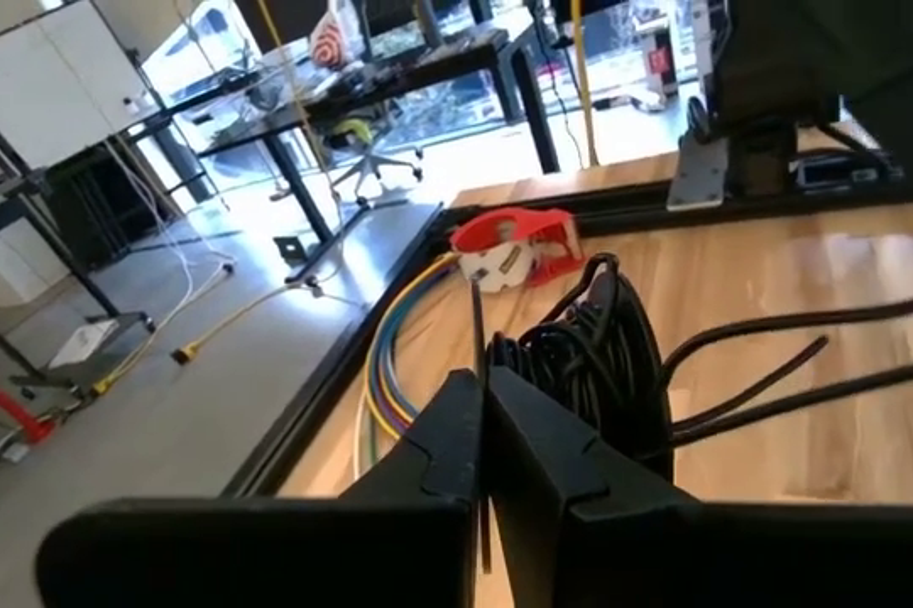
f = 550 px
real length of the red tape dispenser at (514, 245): 122 mm
